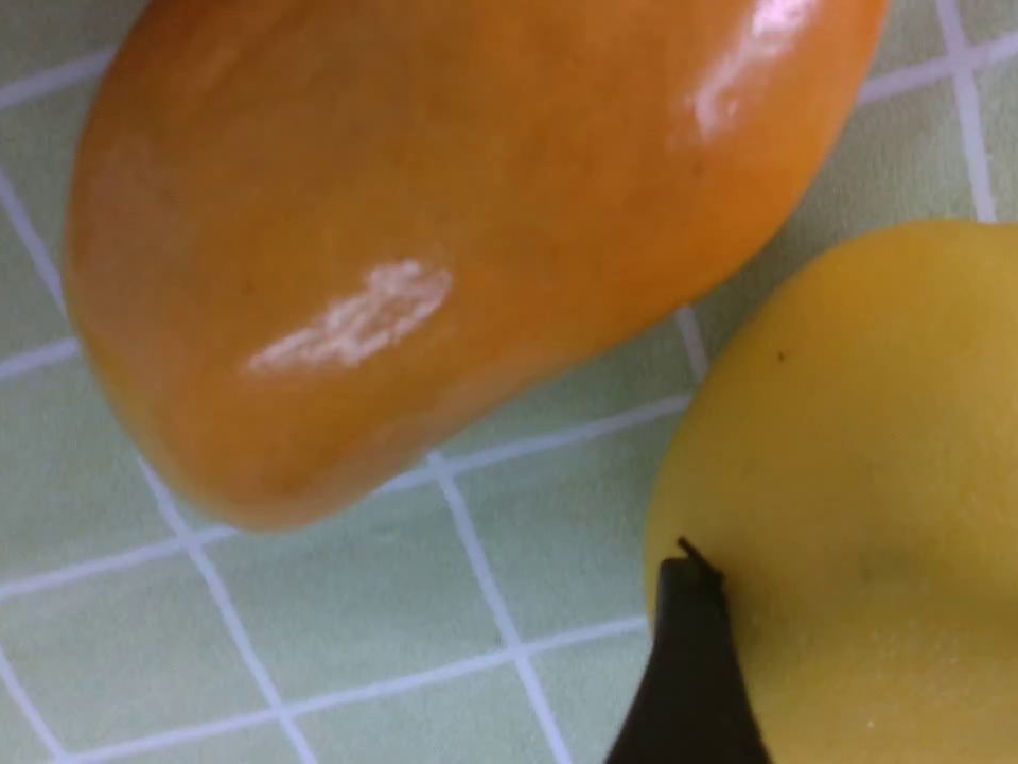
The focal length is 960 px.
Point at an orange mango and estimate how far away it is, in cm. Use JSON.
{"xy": [421, 235], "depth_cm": 9.7}
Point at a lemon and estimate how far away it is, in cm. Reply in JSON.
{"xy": [950, 455], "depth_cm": 9.9}
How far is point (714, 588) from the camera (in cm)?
10.6
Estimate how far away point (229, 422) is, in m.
0.11
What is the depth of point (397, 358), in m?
0.10
